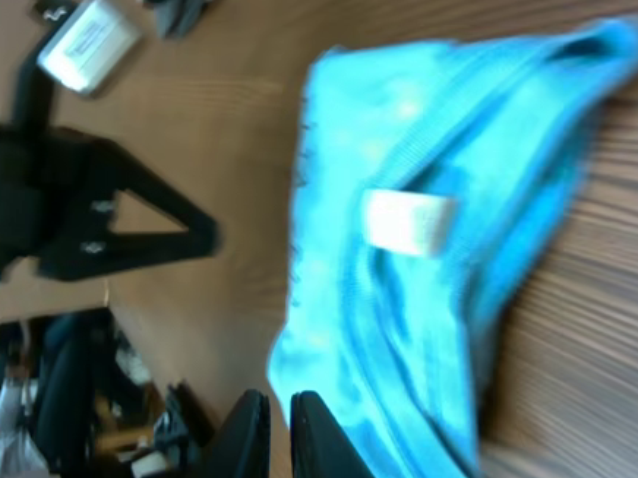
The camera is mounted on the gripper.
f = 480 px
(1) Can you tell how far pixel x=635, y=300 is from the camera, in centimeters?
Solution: 19.6 cm
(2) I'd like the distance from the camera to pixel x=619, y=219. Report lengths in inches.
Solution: 7.9 in
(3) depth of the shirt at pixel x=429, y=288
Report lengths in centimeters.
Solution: 21.5 cm
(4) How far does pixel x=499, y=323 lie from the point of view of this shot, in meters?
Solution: 0.241 m
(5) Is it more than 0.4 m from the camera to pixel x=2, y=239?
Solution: no
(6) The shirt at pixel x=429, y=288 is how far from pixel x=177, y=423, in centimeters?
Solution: 40.4 cm
